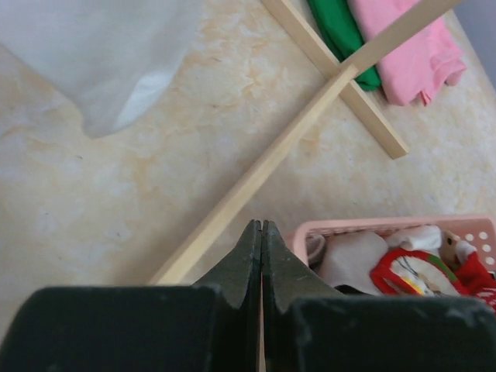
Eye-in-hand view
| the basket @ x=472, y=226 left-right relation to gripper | right |
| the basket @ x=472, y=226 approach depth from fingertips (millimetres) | 139 |
